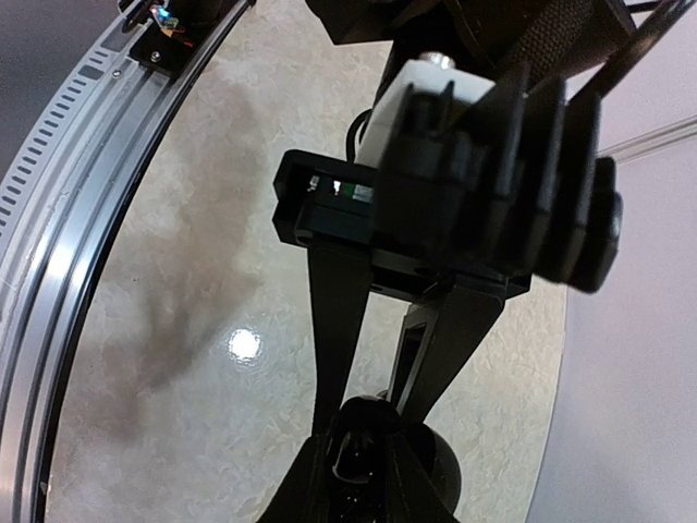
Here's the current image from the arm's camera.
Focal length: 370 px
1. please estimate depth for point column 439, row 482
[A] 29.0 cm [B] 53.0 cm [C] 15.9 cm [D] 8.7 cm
D
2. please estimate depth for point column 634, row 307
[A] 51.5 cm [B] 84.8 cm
A
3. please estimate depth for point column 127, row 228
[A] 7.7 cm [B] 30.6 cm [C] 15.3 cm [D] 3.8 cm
B
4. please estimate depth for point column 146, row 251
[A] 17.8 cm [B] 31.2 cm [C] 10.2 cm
B
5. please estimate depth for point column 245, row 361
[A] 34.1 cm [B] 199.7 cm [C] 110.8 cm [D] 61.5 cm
A
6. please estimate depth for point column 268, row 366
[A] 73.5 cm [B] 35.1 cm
B
